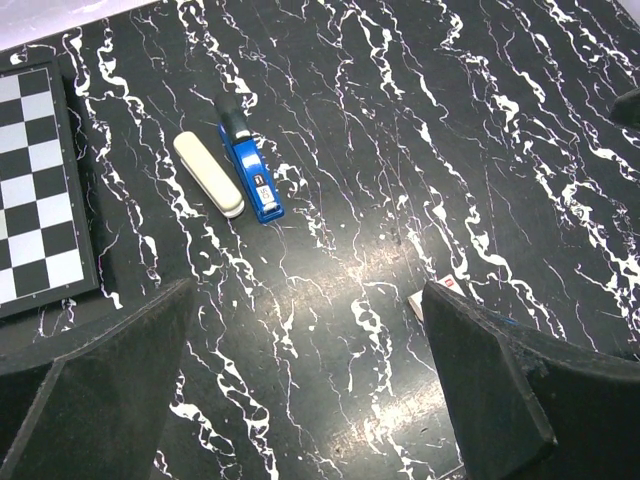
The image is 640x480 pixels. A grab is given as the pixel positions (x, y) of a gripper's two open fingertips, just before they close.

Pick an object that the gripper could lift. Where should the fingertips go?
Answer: [[227, 162], [264, 148]]

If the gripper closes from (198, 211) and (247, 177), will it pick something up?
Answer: No

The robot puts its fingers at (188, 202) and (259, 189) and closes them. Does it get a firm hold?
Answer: No

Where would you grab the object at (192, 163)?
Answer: [[193, 191], [228, 167]]

